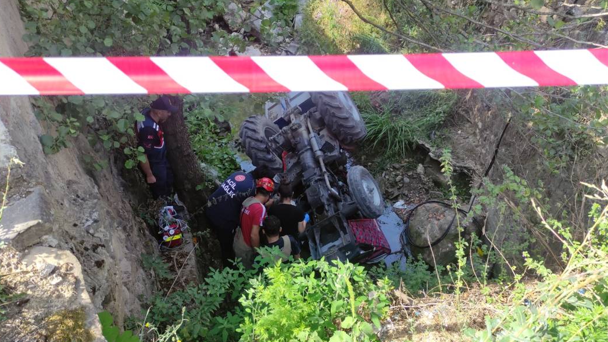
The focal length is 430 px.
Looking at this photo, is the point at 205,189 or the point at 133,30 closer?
the point at 133,30

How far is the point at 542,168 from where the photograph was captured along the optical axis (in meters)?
3.96

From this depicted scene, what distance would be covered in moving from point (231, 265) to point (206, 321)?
6.27 ft

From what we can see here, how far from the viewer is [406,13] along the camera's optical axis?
11.7 ft

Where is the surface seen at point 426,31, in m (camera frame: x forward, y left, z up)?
(3.37, -0.97, 1.10)

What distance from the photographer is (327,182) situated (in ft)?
16.2

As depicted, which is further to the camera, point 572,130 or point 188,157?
point 188,157

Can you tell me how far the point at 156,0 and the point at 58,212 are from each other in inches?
67.5

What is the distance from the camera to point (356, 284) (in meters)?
2.34

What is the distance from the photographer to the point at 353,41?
7.89 meters

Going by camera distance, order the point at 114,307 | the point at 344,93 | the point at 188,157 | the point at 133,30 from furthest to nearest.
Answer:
the point at 344,93
the point at 188,157
the point at 133,30
the point at 114,307

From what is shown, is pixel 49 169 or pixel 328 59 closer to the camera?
pixel 328 59

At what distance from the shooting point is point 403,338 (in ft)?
7.38

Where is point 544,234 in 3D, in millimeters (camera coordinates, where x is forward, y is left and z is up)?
(3487, -1961, -522)

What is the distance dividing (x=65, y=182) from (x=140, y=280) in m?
0.89

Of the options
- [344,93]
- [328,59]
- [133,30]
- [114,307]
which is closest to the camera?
[328,59]

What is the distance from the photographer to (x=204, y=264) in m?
4.34

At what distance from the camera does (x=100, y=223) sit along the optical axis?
276 cm

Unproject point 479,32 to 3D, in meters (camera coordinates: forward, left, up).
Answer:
(5.11, -2.11, 1.66)

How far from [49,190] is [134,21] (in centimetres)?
135

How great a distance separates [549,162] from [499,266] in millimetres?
1478

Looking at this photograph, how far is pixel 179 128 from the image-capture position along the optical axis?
13.7 feet

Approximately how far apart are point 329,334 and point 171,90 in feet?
4.63
